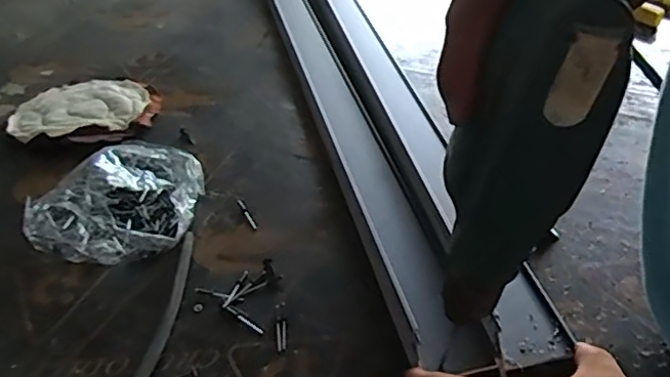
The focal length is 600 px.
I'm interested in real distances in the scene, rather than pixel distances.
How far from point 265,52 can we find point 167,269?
1.278 ft

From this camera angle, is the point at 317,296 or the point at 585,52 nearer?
the point at 585,52

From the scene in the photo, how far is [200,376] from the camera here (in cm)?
38.6

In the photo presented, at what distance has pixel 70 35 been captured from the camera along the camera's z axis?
0.841 metres

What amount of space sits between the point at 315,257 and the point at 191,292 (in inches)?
3.79

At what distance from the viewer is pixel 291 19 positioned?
0.847m

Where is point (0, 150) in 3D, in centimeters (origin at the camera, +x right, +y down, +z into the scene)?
(-33.4, -3.8, 59.8)

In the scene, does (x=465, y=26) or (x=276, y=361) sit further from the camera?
(x=276, y=361)

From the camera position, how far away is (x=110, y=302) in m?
0.443

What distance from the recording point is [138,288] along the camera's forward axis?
1.491 ft

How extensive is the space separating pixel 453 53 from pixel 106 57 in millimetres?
648

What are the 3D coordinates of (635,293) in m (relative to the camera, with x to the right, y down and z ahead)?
(0.213, 0.074, 0.425)

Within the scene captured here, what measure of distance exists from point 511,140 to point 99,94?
567 millimetres

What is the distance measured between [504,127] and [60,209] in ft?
1.324

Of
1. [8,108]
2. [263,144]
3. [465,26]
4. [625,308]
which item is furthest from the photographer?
[8,108]

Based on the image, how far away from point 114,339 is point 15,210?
191mm

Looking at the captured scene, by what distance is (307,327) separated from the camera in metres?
0.415

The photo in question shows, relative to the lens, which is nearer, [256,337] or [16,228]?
[256,337]

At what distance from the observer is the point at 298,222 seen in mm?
500

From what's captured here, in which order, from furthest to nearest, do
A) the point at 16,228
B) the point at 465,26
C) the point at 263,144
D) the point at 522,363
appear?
the point at 263,144, the point at 16,228, the point at 522,363, the point at 465,26

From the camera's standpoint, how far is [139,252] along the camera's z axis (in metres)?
0.469

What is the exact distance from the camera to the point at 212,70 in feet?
2.427

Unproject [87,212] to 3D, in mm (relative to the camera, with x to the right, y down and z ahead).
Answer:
(-206, 20, 500)
